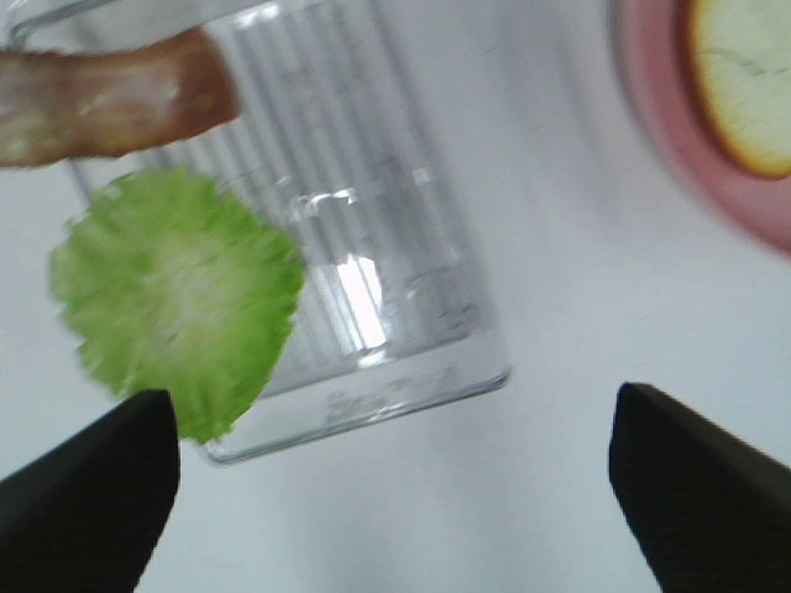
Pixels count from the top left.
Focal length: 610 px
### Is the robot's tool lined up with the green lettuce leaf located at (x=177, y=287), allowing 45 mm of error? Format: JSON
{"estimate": false}

